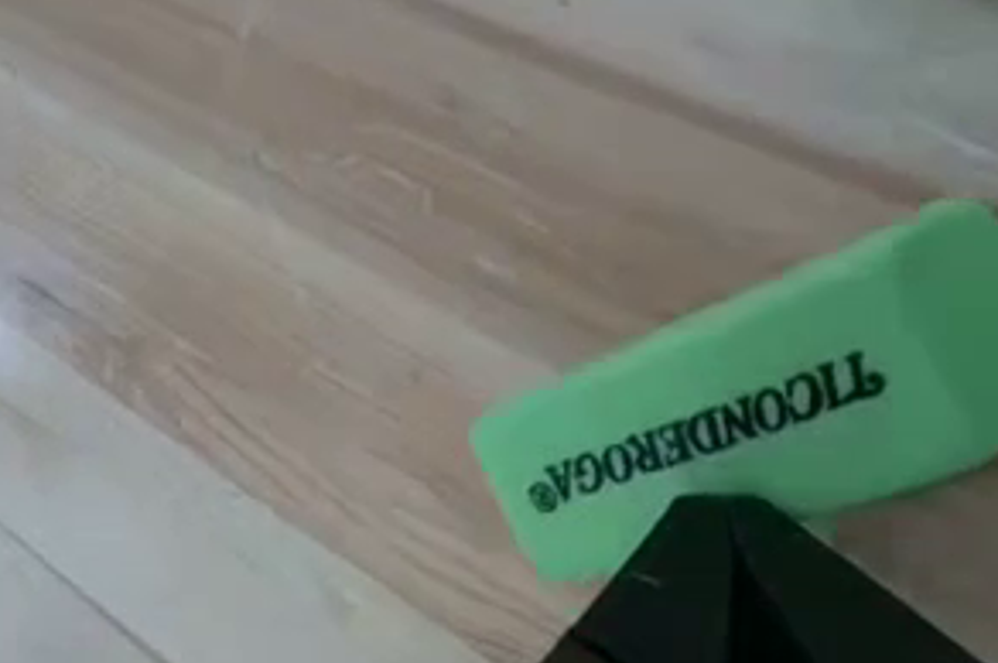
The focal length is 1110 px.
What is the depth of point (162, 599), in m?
0.179
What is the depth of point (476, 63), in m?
0.121
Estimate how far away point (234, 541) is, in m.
0.165
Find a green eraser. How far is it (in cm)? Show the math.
Position in the image: (774, 432)
Edge pixels: (727, 301), (822, 509)
Size in the image = √((822 - 727)² + (509 - 301)²) = 229 px
True size ≈ 2.1 cm
Distance = focal length × true size / size in the image = 1110 × 2.1 / 229 = 10.2 cm
